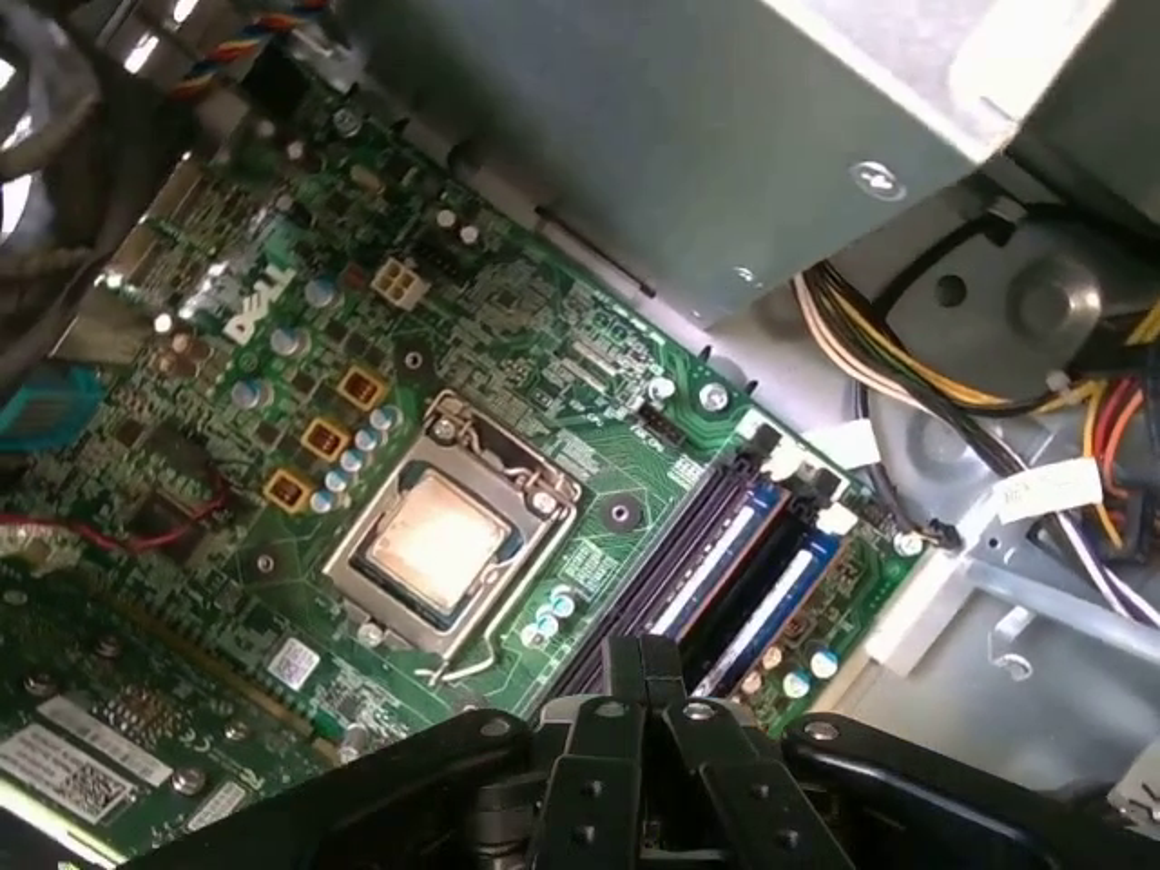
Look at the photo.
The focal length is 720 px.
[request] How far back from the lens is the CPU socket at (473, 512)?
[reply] Maybe 206 mm.
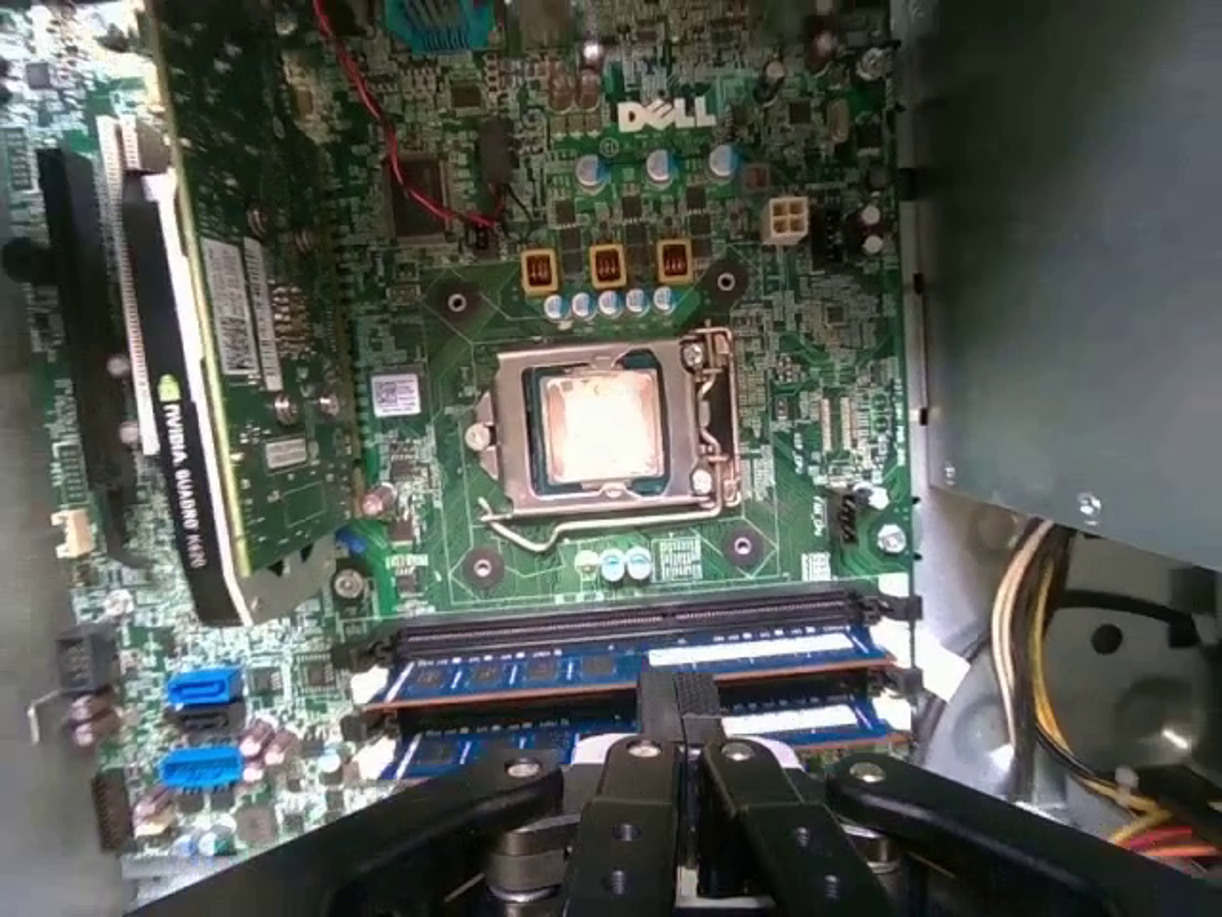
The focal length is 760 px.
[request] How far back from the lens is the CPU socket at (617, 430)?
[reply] Maybe 210 mm.
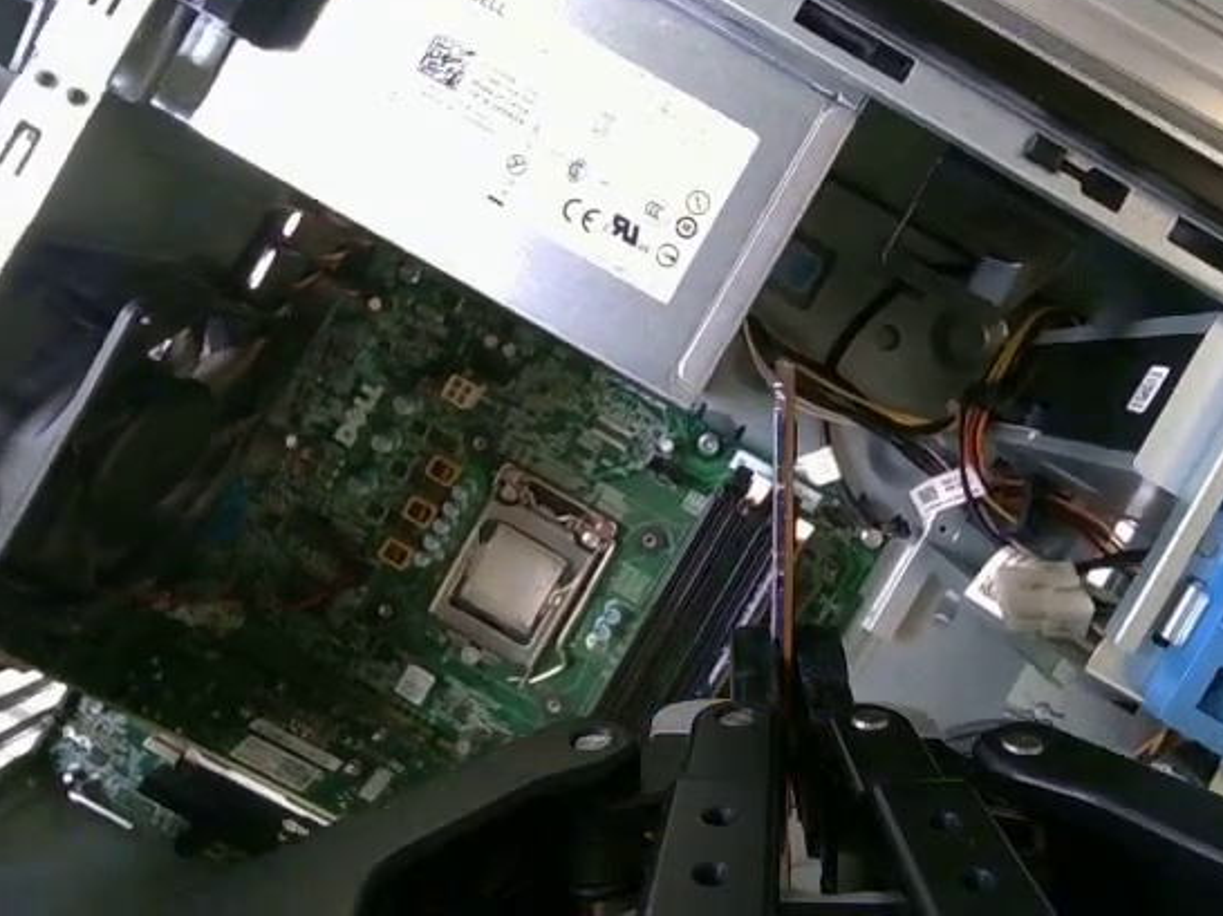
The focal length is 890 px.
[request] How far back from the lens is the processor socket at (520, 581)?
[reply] Maybe 338 mm.
